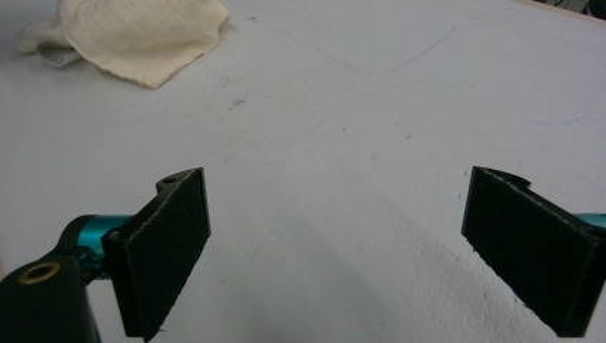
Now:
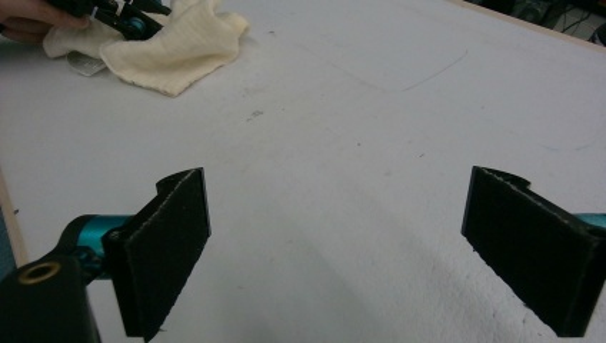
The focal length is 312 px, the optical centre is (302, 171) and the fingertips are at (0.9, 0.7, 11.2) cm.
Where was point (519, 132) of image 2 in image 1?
[509, 108]
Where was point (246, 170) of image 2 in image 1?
[228, 161]
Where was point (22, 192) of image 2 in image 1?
out of view
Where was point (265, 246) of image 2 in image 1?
[248, 238]
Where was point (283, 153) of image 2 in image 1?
[266, 142]
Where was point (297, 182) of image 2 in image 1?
[281, 170]
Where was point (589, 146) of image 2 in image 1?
[580, 119]
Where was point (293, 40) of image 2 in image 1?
[275, 26]
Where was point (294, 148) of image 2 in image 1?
[277, 136]
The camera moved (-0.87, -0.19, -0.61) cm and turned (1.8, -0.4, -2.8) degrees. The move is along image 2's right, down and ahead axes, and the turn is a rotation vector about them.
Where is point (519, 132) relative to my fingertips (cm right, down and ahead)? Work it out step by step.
Match in image 1: (509, 108)
Lens distortion: small
With the camera's turn undone = (509, 108) rotated by (-1.8, 0.4, 2.8) degrees = (514, 128)
Shift in x = 514 - 519 = -5 px, too small to triangulate
Depth by eye: about 23.6 cm
Right of the camera: about 16.6 cm
Down from the camera: about -3.0 cm
From the fingertips = (right, down, depth) - fingertips = (16.6, -3.0, 23.6) - (0.9, 0.7, 11.2) = (15.7, -3.7, 12.4) cm
Between the fingers? no
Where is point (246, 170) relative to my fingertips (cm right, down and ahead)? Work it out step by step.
Match in image 1: (228, 161)
Lens distortion: small
With the camera's turn undone = (228, 161) rotated by (-1.8, 0.4, 2.8) degrees = (231, 167)
Shift in x = 231 - 246 = -15 px
Pixels from centre = 231 - 302 = -71 px
Depth = (focal length * move right - pixels from centre * move ahead) / shift = (312 * (-0.87) - (-71) * (-0.61)) / (-15) = (-271.44 - 43.31) / (-15) = -314.75 / (-15) = 21.0 cm
Right of the camera = (x - centre x) * depth / focal length = (246 - 302) * 21.0 / 312 = -3.8 cm
Down from the camera = (y - centre y) * depth / focal length = (170 - 171) * 21.0 / 312 = -0.1 cm
From the fingertips = (right, down, depth) - fingertips = (-3.8, -0.1, 21.0) - (0.9, 0.7, 11.2) = (-4.7, -0.8, 9.8) cm
Between the fingers? no
